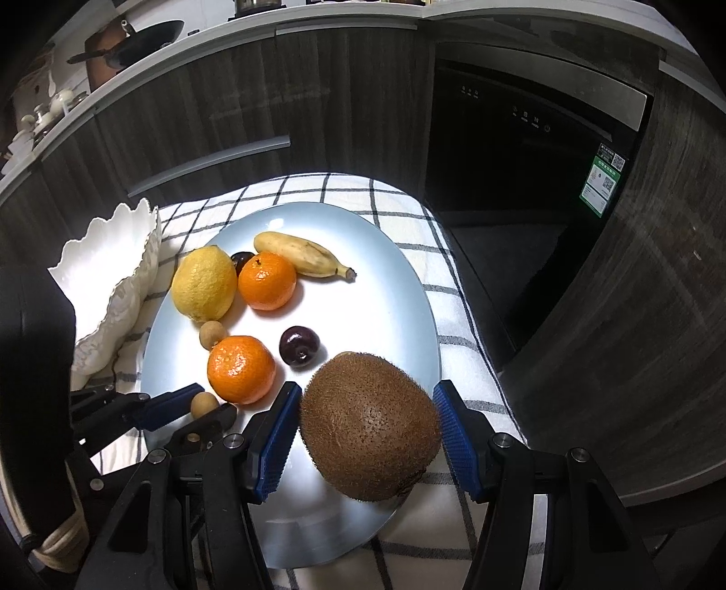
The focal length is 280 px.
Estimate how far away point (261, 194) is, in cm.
34.6
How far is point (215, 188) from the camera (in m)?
0.722
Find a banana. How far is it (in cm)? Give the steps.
Position in the image: (308, 257)
Endpoints: (299, 273), (310, 241)
Size in the image = √((310 − 299)² + (273 − 241)²) = 34 px
Actual size ≈ 2.9 cm
Depth = focal length × actual size ÷ size in the image = 280 × 2.9 ÷ 34 = 23.9 cm
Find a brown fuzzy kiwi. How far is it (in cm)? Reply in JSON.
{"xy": [369, 425], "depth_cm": 8.9}
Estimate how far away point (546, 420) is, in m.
0.408
